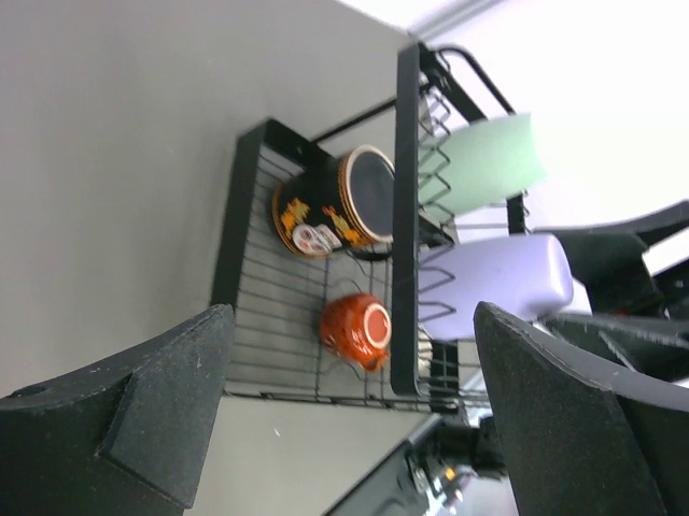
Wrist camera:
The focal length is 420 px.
**Find the depth of the orange cup. In centimetres, please.**
46.7

**How big is the sideways gap from the hand to the orange cup, and which way? In centimetres, please. Count right as positive.**
+0.4

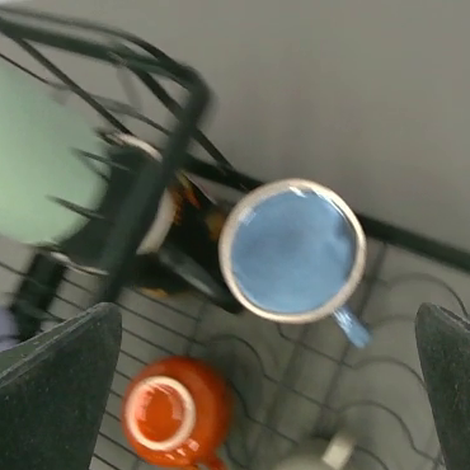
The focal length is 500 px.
**Find the depth of the orange cup. In centimetres, please.**
35.1

**How big is the sideways gap from the hand to the dish rack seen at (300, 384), and which way? In centimetres, please. Positive means right.**
+2.1

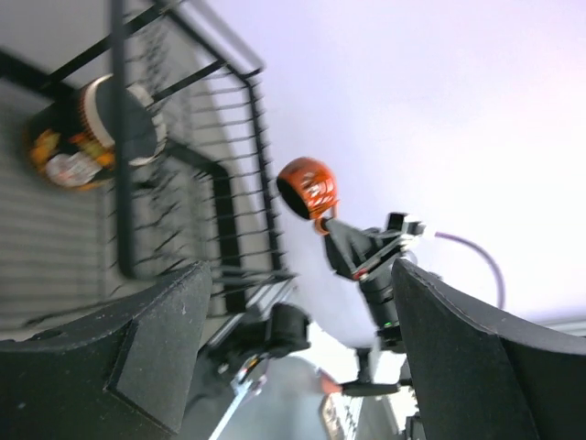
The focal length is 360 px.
**Find the depth of the dish rack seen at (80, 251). In centimetres, please.**
43.4

**How big is the sideways gap from the hand to the dish rack, and which way? In centimetres, please. Use signs: + is right.**
-26.9

